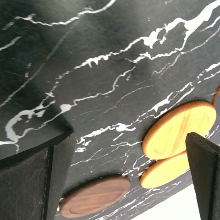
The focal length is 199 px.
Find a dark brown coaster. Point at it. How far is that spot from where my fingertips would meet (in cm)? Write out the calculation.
Where the fingertips would meet: pixel (129, 135), depth ≈ 14.9 cm
Dark brown coaster: pixel (95, 196), depth ≈ 24.0 cm
Forward = object depth - fingertip depth = 24.0 - 14.9 = 9.1 cm
Right of the fingertips ≈ -4.6 cm
Down from the fingertips ≈ 8.5 cm
Total distance = sqrt(forward^2 + right^2 + down^2) = sqrt(9.1^2 + (-4.6)^2 + 8.5^2) = 13.3 cm
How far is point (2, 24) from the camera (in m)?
0.082
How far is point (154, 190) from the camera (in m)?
0.354
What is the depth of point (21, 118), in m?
0.120
